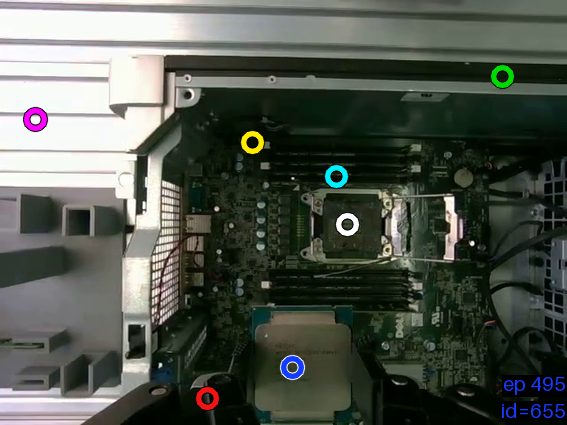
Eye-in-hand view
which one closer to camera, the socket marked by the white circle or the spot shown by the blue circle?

the spot shown by the blue circle

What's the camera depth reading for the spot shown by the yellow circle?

35.5cm

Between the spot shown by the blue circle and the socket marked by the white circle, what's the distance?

21.9cm

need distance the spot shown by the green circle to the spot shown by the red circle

23.2cm

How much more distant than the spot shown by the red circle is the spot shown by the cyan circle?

25.4cm

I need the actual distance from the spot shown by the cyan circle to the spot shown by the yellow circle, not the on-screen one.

9.2cm

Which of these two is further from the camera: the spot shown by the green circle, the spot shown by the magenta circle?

the spot shown by the magenta circle

